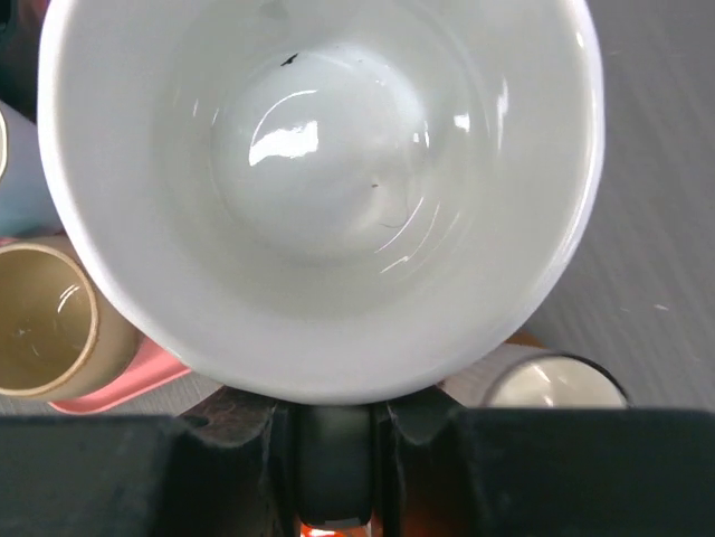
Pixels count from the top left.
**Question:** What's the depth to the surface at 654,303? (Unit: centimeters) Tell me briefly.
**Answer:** The range from the camera to the surface at 654,303 is 37.5 cm.

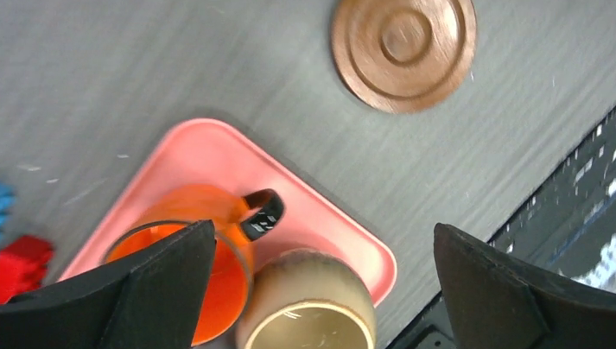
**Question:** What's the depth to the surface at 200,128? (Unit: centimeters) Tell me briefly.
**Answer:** The range from the camera to the surface at 200,128 is 28.4 cm.

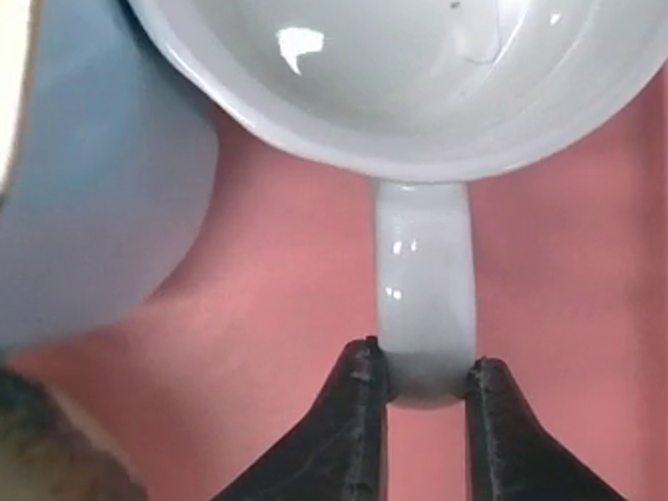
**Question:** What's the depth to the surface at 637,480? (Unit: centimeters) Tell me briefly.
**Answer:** The range from the camera to the surface at 637,480 is 20.1 cm.

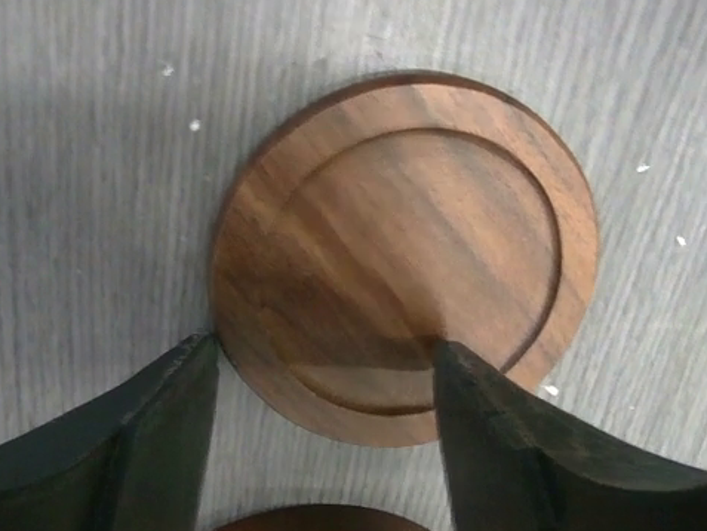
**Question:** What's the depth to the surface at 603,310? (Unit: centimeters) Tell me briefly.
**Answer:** The range from the camera to the surface at 603,310 is 16.5 cm.

